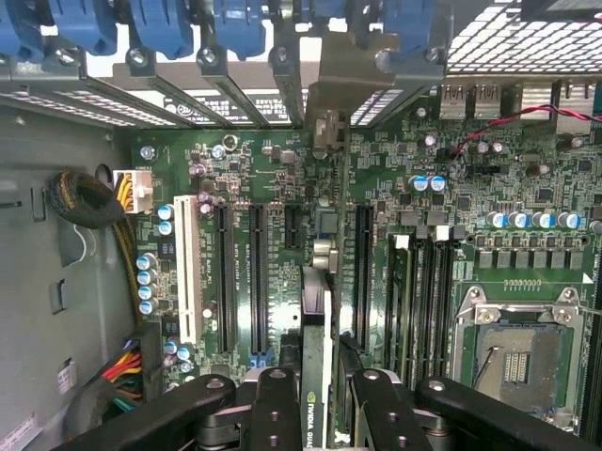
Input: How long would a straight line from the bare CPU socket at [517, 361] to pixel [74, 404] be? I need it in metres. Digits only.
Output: 0.244
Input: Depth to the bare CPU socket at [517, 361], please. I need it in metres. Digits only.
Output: 0.223
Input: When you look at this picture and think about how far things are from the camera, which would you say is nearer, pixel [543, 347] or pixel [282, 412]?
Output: pixel [282, 412]
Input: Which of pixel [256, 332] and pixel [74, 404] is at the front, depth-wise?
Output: pixel [74, 404]
